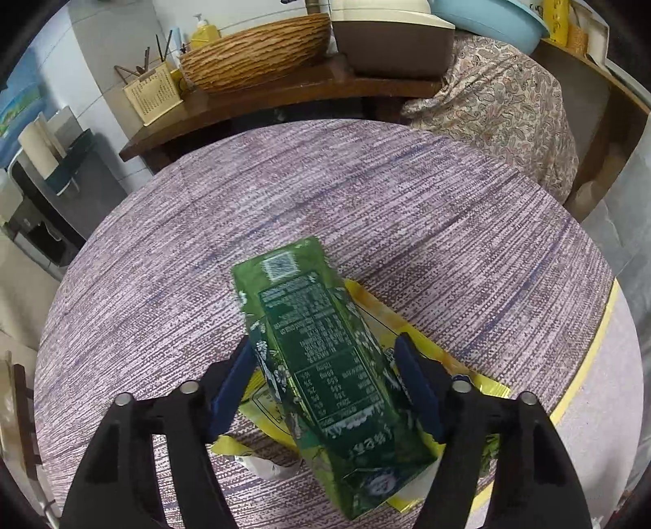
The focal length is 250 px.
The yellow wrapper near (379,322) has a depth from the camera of 0.141 meters.
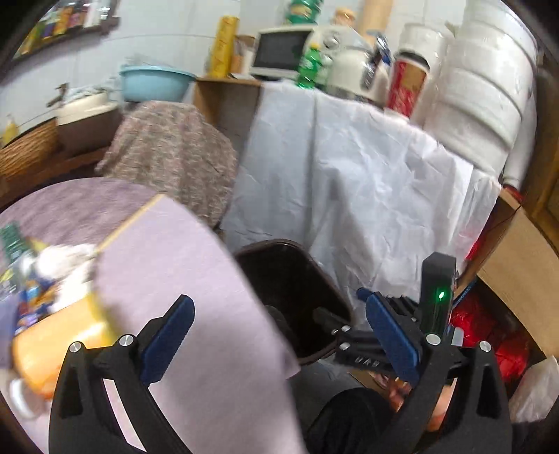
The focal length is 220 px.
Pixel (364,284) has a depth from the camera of 0.484 meters.
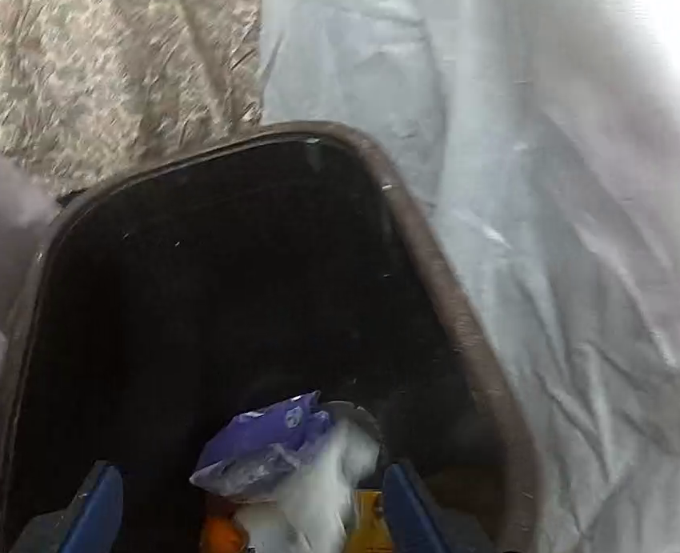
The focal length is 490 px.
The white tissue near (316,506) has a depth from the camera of 0.354 meters.
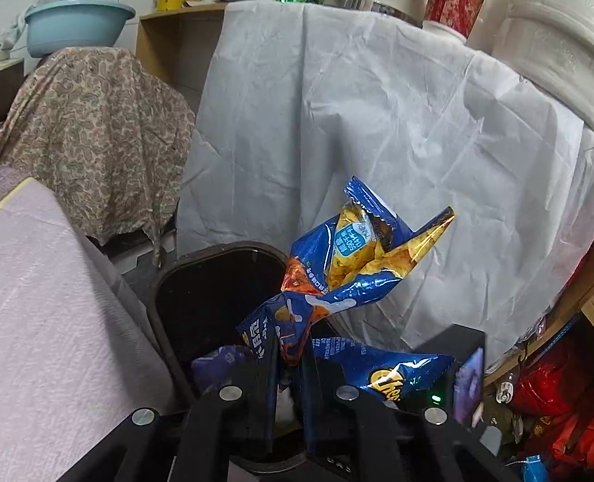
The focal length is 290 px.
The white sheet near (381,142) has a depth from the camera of 0.323 meters.
